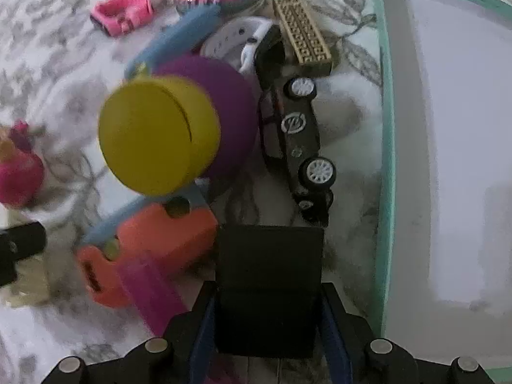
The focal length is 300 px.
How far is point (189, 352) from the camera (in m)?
0.075
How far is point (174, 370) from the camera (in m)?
0.069
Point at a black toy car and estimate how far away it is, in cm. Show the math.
Position in the image: (290, 150)
Opposite edges: (265, 160), (319, 147)
Apparent span = √((319 - 265)² + (160 - 147)²) = 56 px
Actual span ≈ 2.4 cm
Distance = focal length · actual span / apparent span = 300 · 2.4 / 56 = 12.9 cm
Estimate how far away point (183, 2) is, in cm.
17.0
